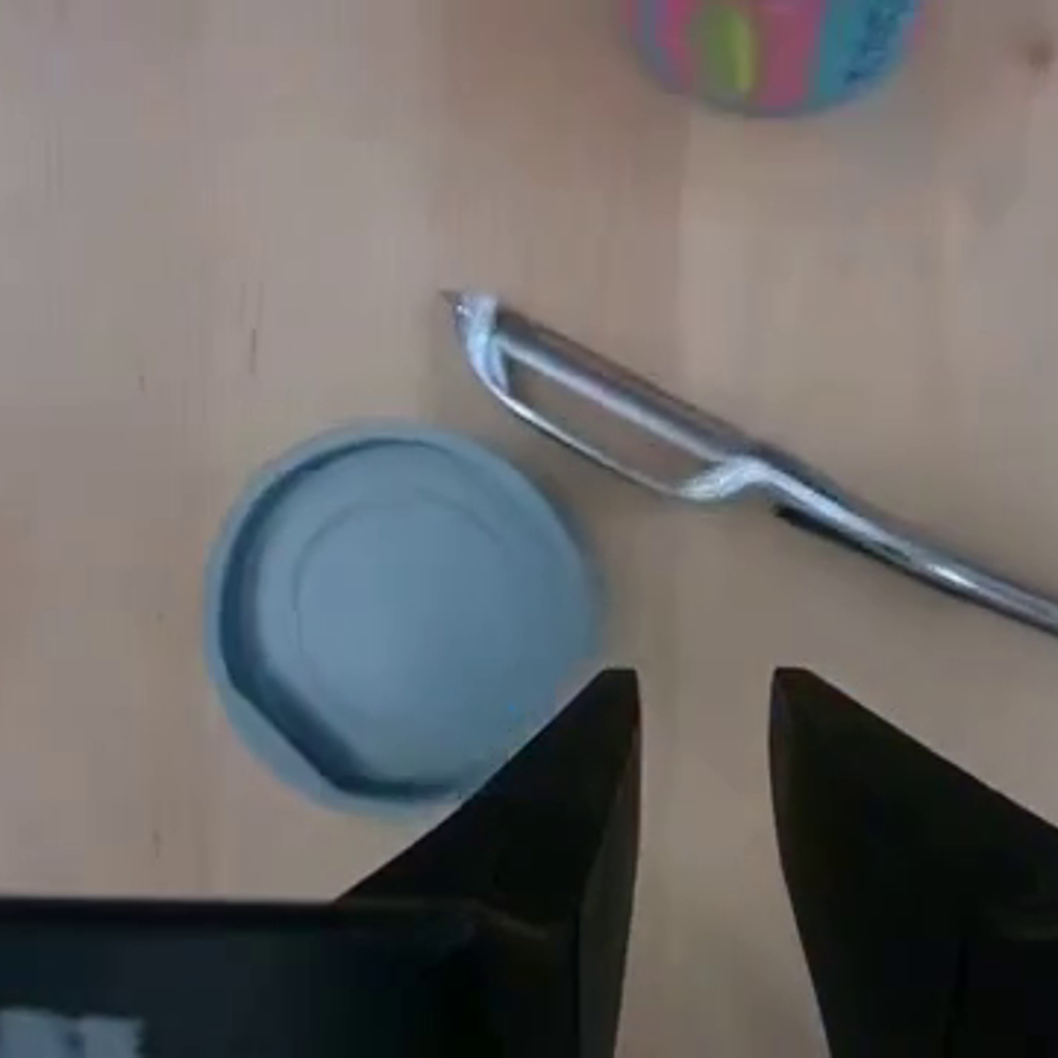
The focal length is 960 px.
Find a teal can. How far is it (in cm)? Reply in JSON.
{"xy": [768, 57], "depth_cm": 15.0}
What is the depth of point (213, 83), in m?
0.181
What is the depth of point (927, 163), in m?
0.171
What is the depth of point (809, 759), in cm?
8.7
